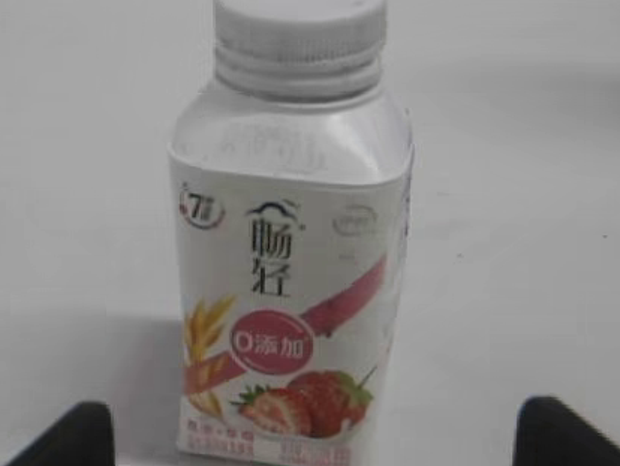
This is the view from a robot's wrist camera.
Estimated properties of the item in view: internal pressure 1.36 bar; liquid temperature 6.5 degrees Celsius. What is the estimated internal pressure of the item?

1.36 bar

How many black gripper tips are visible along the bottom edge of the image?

Two

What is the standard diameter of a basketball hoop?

About 46 cm (18 inches)

How far off is the point at (84, 331) from whoever took this picture (centimetres)? Round it. Digits only.

25

what depth is the bottle located at (292, 306) at
In centimetres, please. Round it. Digits only.

17

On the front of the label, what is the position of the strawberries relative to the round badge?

The strawberries are below the round badge.

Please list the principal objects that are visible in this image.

A capped bottle, two black gripper tips

Pick the farther one: the point at (578, 442) or the point at (403, 2).

point at (403, 2)

Say which is nearer to the lens: the point at (45, 426) or the point at (602, 264).

point at (45, 426)

